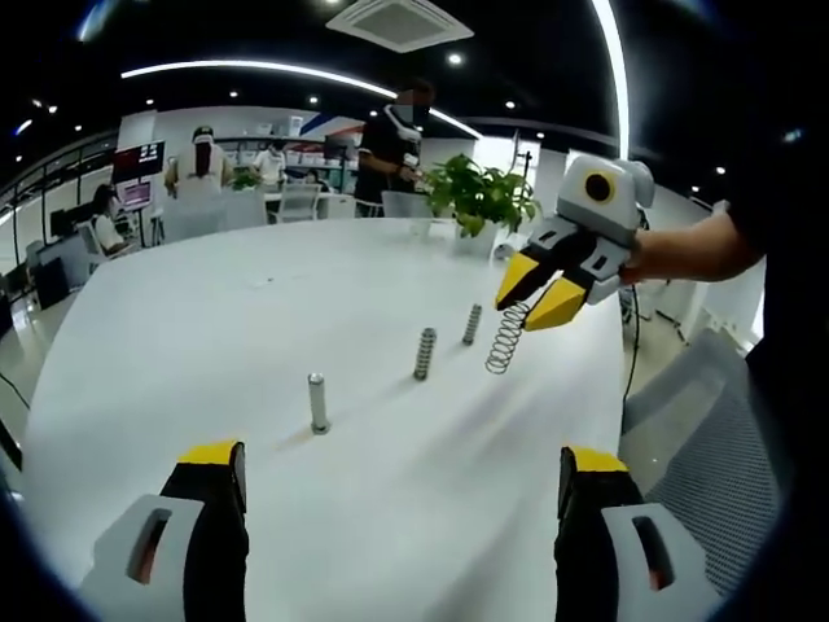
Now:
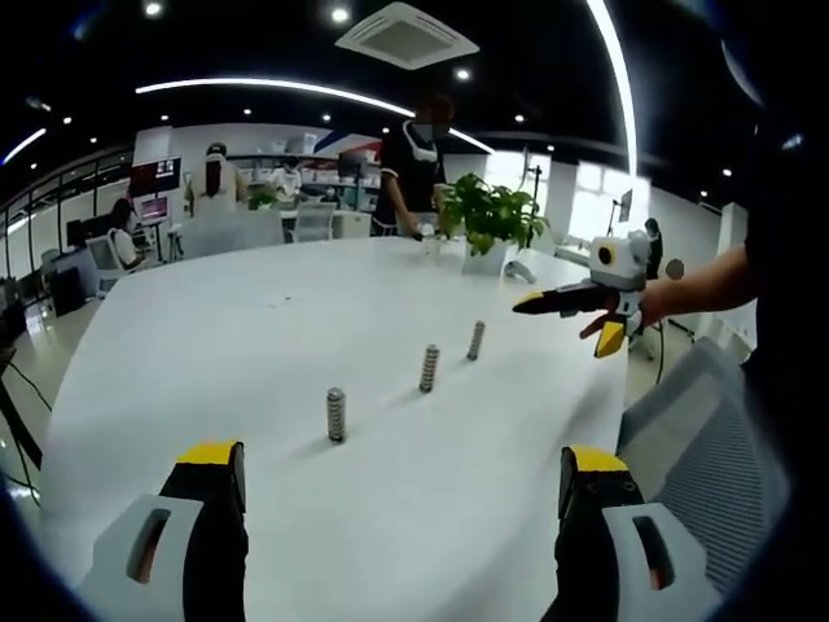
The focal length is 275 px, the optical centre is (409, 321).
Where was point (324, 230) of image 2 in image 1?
[308, 211]
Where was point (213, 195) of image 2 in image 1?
[202, 175]
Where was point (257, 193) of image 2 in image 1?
[241, 176]
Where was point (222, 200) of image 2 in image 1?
[208, 181]
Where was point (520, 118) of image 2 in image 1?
[511, 105]
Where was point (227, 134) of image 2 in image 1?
[212, 117]
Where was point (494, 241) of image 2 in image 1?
[484, 223]
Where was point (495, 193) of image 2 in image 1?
[487, 175]
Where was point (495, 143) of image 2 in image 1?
[484, 128]
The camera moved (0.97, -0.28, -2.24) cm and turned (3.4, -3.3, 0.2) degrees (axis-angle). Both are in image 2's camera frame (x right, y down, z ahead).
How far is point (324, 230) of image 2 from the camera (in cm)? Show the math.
Match in image 1: (308, 211)
Lens distortion: too large to triangulate
Estimated depth ≈ 285.8 cm
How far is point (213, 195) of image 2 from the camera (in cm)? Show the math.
Match in image 1: (202, 175)
Lens distortion: too large to triangulate
Estimated depth ≈ 164.0 cm
